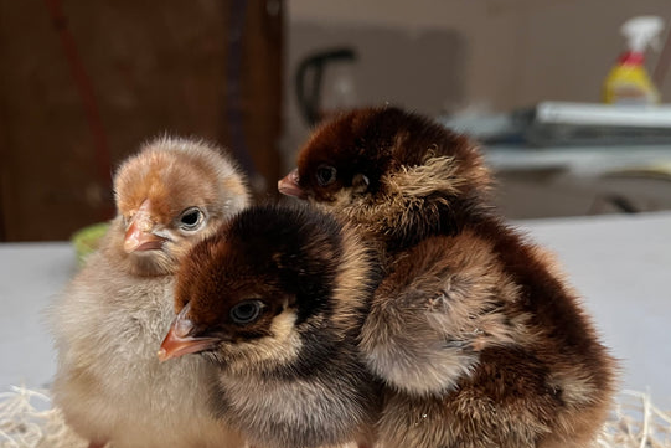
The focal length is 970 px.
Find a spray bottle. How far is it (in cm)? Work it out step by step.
Pixel: (634, 65)
Edges: (625, 102), (645, 17)
Apparent size = √((645 − 625)² + (102 − 17)²) = 87 px
Actual size ≈ 24.0 cm
Depth = focal length × actual size / apparent size = 970 × 24.0 / 87 = 267.6 cm
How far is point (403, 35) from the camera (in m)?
3.64
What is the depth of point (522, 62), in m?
3.87
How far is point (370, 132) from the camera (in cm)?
75.9
